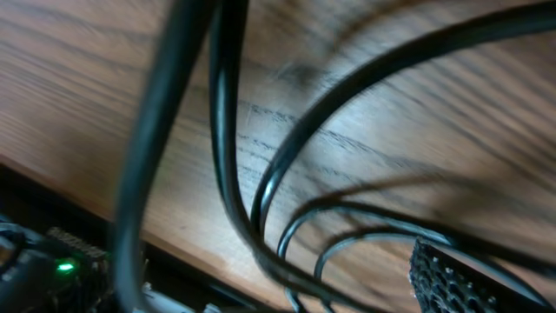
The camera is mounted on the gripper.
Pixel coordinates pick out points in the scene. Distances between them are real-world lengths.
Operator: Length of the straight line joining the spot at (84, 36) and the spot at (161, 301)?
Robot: 187 mm.
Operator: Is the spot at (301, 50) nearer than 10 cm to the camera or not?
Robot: Yes.
